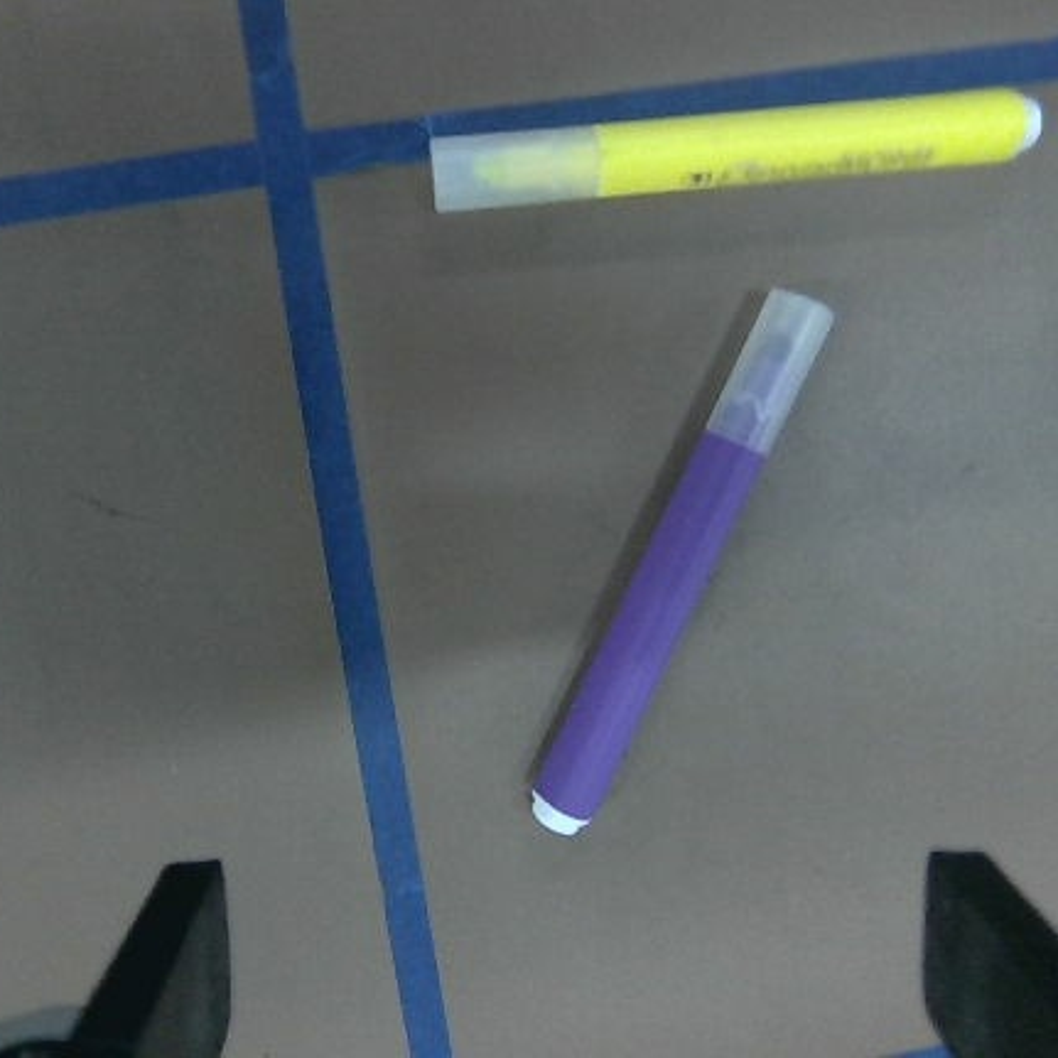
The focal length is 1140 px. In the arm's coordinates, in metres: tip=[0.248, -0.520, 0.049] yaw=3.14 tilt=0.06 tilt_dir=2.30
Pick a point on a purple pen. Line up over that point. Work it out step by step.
Purple pen: pixel (786, 335)
Going straight down, the gripper lands at: (521, 681)
Gap right in the image ~ 0.054 m
Gap up in the image ~ 0.073 m
Image right, in the arm's axes = (cos(yaw), sin(yaw)) = (cos(3.14), sin(3.14)) = (-1.000, 0.002)
Image up, in the arm's axes = (-sin(yaw), cos(yaw)) = (-0.002, -1.000)
Move = gap right * image right + gap up * image up = 0.054 * (-1.000, 0.002) + 0.073 * (-0.002, -1.000) = (-0.054, -0.073) m
New position = tip + move = (0.248, -0.520) + (-0.054, -0.073) = (0.194, -0.593) m
Length of the move = sqrt((-0.054)**2 + (-0.073)**2) = 0.091 m
Lined up to begin with (within 0.02 m)? 0.091 >= 0.02, so no
